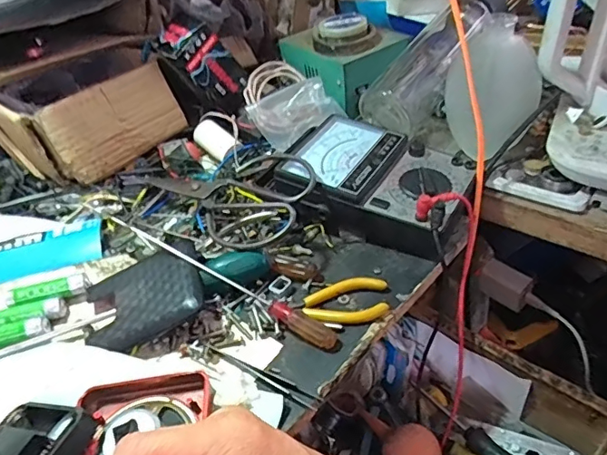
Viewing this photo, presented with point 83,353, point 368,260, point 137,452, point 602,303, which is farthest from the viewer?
point 602,303

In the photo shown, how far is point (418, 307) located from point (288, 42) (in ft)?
1.178

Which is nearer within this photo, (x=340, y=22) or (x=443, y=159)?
(x=443, y=159)

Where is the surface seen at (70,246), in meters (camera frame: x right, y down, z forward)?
(-0.218, 0.018, 0.495)

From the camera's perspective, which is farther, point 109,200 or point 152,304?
point 109,200

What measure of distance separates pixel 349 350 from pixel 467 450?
0.184 m

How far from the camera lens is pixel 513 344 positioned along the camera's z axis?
74.5 cm

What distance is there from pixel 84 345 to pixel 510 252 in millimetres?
596

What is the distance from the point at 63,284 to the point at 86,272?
0.074 feet

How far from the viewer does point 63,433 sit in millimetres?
307

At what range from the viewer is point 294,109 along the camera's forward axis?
1.843 ft

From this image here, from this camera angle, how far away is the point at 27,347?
0.422m

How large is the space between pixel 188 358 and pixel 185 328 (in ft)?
0.092

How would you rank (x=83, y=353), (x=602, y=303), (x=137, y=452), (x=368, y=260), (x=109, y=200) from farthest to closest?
(x=602, y=303), (x=109, y=200), (x=368, y=260), (x=83, y=353), (x=137, y=452)

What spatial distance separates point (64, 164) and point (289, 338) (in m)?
0.306

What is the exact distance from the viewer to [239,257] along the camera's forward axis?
0.428 meters

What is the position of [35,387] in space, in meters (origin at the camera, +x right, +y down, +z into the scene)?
(-0.195, 0.117, 0.388)

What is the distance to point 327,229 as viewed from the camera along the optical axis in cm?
47.6

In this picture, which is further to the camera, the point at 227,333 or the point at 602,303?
the point at 602,303

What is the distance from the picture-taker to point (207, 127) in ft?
1.917

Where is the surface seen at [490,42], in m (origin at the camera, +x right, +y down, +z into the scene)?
(0.168, -0.167, 0.456)

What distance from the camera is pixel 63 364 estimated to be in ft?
1.306

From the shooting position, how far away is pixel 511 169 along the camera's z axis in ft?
1.611
